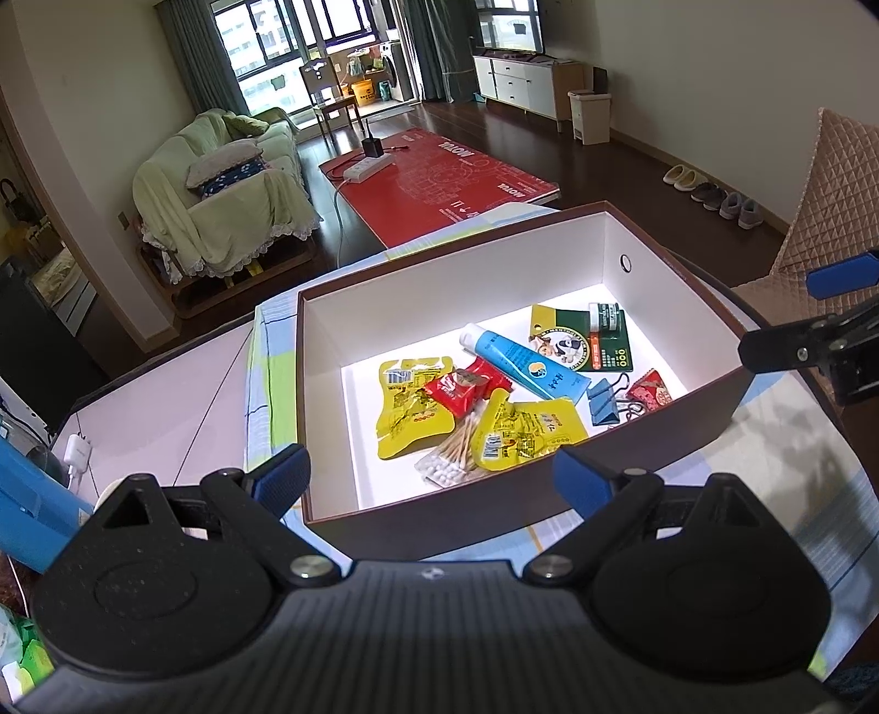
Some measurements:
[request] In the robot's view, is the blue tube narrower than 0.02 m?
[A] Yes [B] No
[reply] [B] No
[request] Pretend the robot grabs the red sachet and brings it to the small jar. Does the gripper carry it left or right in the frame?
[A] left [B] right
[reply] [B] right
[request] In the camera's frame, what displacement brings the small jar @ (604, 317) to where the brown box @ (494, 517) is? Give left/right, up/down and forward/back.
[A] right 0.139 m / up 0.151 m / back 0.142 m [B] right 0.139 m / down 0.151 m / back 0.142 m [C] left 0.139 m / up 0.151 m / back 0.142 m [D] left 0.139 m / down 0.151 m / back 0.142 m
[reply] [D] left 0.139 m / down 0.151 m / back 0.142 m
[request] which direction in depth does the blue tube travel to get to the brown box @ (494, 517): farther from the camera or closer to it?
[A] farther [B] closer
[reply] [B] closer
